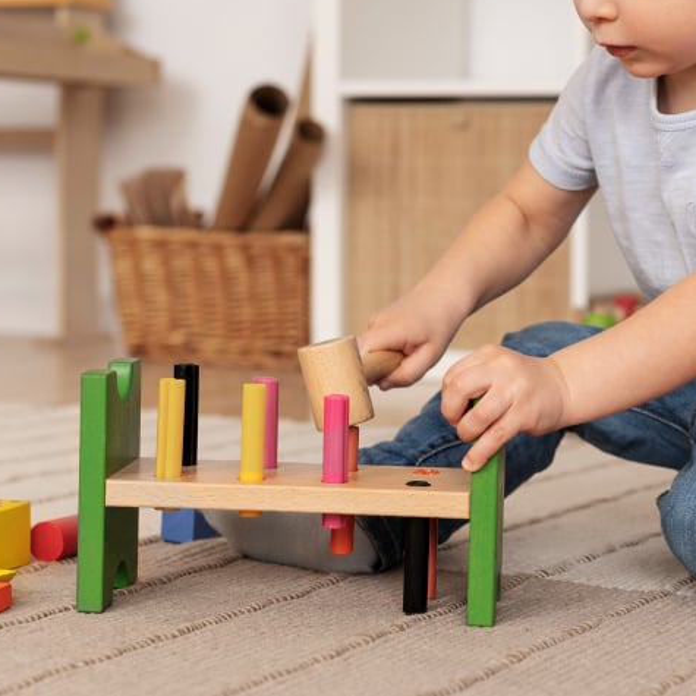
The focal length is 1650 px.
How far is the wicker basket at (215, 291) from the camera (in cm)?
204.9
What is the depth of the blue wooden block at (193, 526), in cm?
102.1
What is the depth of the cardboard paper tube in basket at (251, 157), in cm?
196.0
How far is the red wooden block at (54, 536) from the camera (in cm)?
96.6
